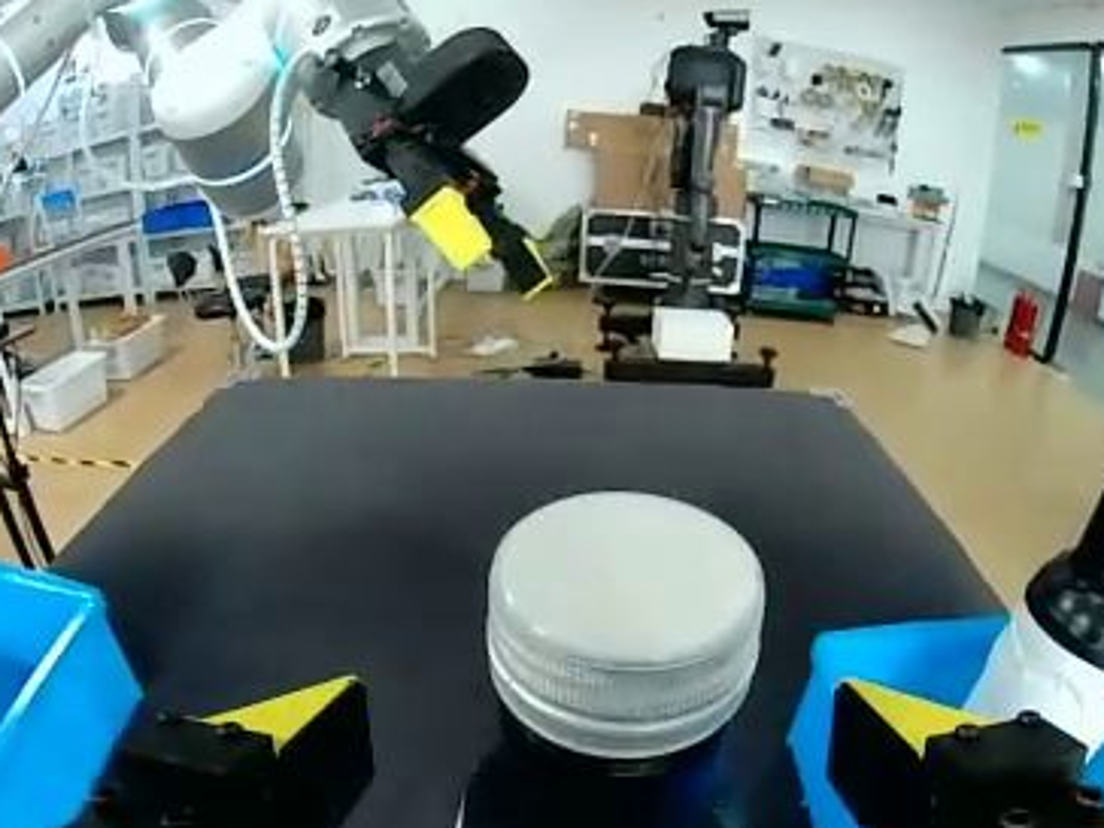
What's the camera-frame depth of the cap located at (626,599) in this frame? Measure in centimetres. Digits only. 8
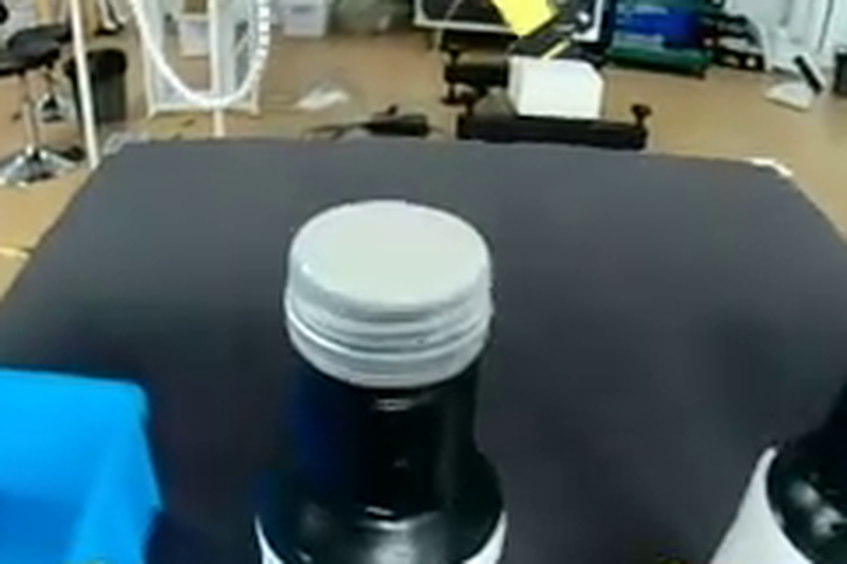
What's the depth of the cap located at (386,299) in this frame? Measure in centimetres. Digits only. 13
